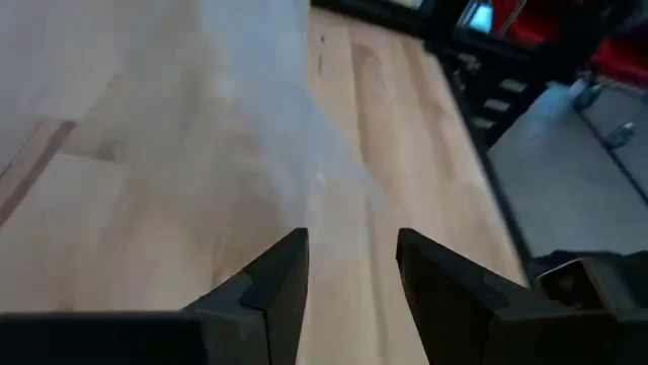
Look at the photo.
Is the point at (182, 115) nearer the camera than the point at (160, 169) is?
no

Estimate the camera's range to the point at (134, 69). Answer in cm.
27 centimetres

How far does the point at (134, 69) sit from the point at (603, 175) (cm)?
217 centimetres

Which lies at a shorter distance from the camera: the point at (603, 175) or the point at (531, 196)?
the point at (531, 196)

I'm checking: the point at (312, 51) further than 60 centimetres from the camera?
no

How far does the point at (624, 156) lie from the point of view of this shot (cm)?
186 centimetres

I'm wondering how far the point at (531, 196) is from the point at (160, 169). Answer in cm.
159 centimetres

